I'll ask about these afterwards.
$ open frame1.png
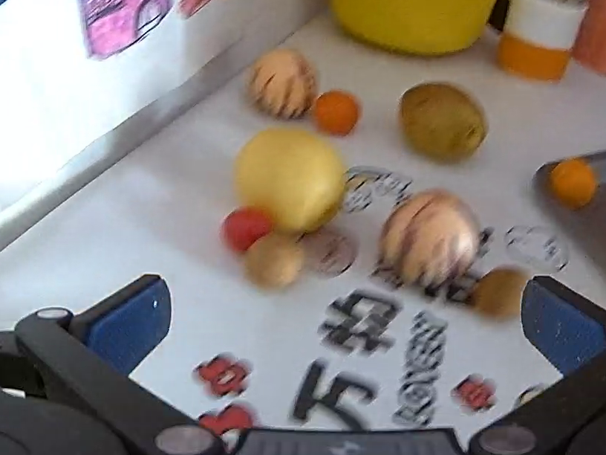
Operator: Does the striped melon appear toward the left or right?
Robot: right
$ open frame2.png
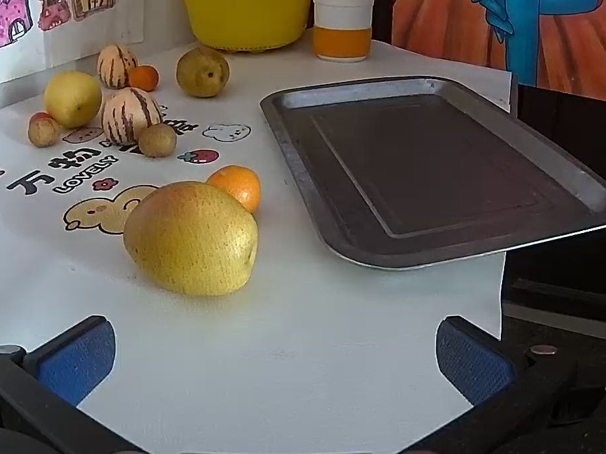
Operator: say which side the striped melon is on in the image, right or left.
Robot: left
